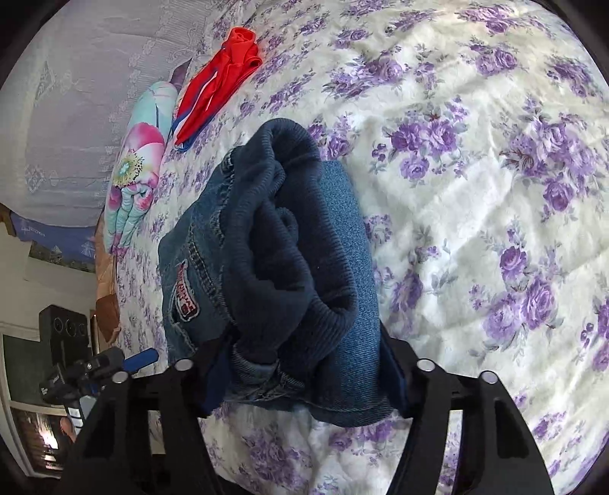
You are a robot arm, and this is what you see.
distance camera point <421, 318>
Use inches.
3.9
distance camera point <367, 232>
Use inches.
4.9
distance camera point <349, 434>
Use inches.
4.2
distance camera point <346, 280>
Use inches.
3.5
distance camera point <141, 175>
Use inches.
14.7
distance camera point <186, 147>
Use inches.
14.0
